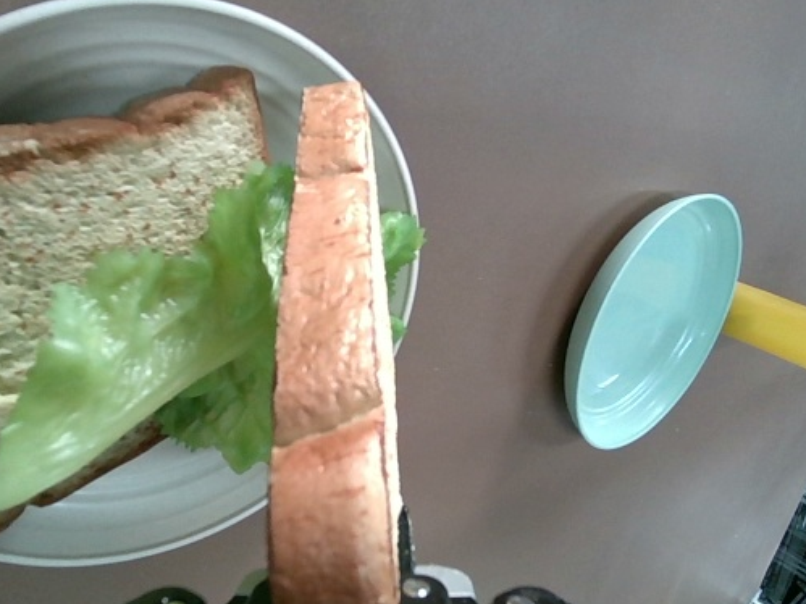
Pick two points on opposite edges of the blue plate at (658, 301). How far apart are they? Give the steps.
Real size ≈ 19.0 cm
Edges: (584, 434), (719, 197)
Size in the image = √((719 - 584)² + (434 - 197)²) = 273 px
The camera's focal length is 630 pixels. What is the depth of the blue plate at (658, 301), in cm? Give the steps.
Distance = focal length · real size / size in the image = 630 · 19.0 / 273 = 43.8 cm
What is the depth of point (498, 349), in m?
0.376
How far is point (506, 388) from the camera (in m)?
0.398
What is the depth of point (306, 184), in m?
0.147
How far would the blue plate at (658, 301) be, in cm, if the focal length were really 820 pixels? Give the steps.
Distance = focal length · real size / size in the image = 820 · 19.0 / 273 = 57.1 cm
